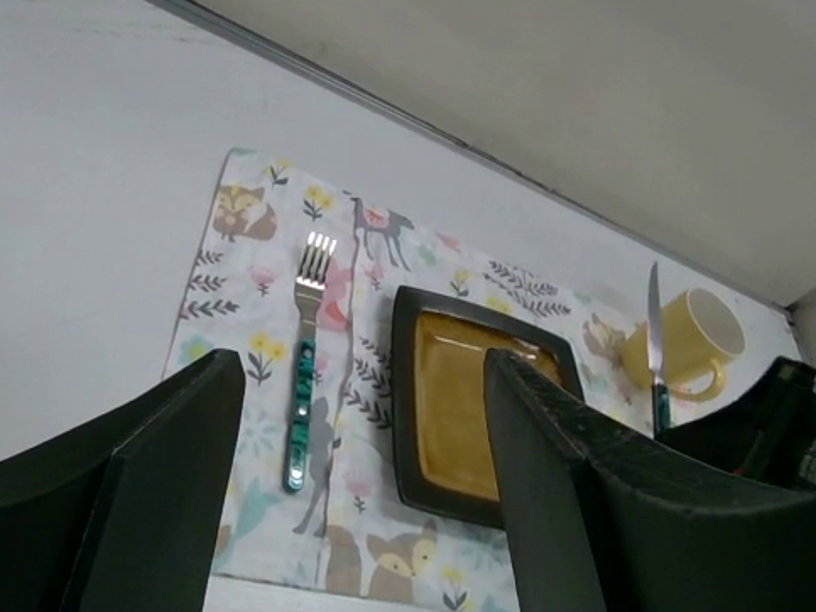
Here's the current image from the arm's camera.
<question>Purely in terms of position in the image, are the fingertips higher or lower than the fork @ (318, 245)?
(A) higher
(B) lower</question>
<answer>B</answer>
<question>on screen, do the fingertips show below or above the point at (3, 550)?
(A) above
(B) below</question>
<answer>A</answer>
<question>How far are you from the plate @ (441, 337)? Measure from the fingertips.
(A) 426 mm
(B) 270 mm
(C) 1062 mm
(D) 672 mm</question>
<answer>A</answer>
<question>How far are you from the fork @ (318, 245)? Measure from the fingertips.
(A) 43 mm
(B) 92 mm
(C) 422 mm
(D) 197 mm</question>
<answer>C</answer>
